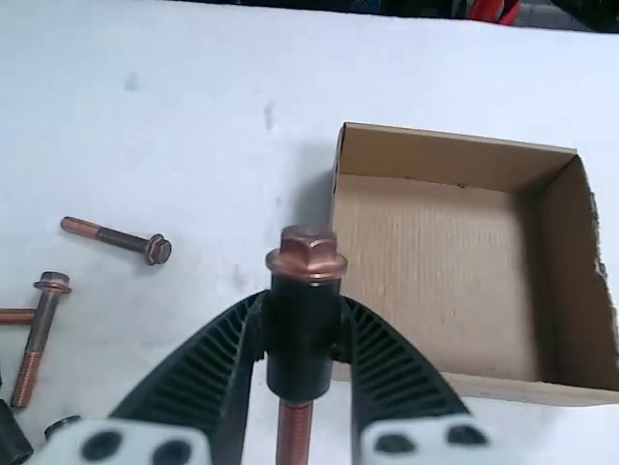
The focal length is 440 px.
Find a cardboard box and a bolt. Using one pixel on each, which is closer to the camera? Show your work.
Cardboard box: pixel (467, 234), depth ≈ 28.9 cm
Bolt: pixel (156, 249), depth ≈ 26.0 cm
Compare the depths: 26.0 < 28.9
Closer to the camera: bolt
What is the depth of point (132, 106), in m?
0.32
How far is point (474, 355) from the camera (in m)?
0.26
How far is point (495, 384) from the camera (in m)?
0.20
